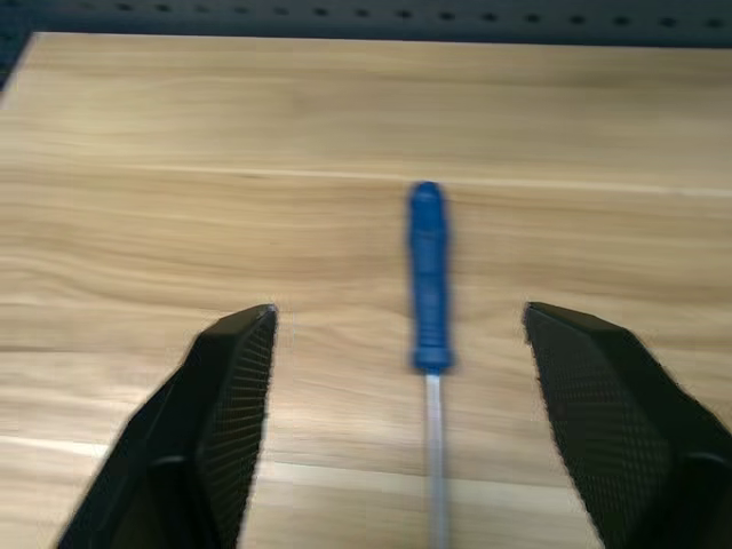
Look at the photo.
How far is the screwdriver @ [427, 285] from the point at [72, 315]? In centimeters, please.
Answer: About 17.8 cm
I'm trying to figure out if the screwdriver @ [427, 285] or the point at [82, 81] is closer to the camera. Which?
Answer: The screwdriver @ [427, 285]
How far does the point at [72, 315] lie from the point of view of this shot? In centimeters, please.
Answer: About 22.5 cm
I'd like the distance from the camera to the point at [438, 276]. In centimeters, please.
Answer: About 20.1 cm
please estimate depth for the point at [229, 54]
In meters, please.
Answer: About 0.293 m
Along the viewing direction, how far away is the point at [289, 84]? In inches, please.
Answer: About 11.0 in
